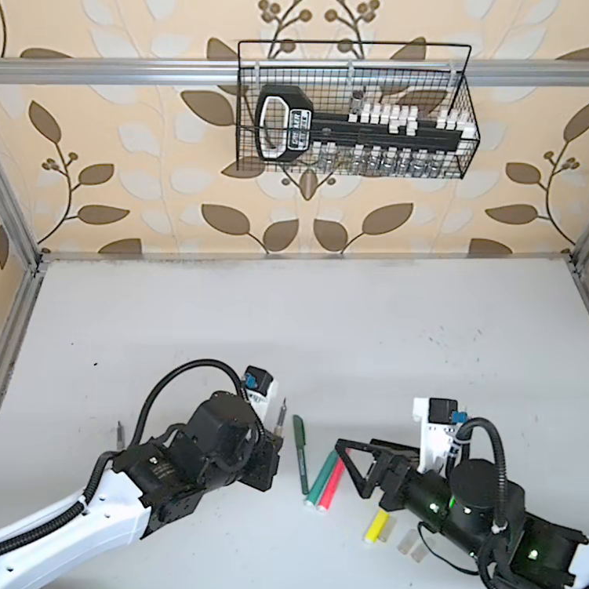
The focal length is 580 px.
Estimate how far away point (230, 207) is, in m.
1.163
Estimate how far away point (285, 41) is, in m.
0.908
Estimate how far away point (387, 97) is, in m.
0.959
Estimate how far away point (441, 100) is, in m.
0.974
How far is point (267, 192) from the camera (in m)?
1.142
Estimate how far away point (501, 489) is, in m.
0.545
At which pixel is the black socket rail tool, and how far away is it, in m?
(374, 137), 0.834 m
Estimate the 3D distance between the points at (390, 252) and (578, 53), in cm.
49.4
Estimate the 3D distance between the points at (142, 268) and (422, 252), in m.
0.605
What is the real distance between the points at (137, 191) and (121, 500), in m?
0.734
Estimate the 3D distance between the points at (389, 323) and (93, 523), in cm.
73.0
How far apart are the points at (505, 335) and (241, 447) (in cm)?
67.4
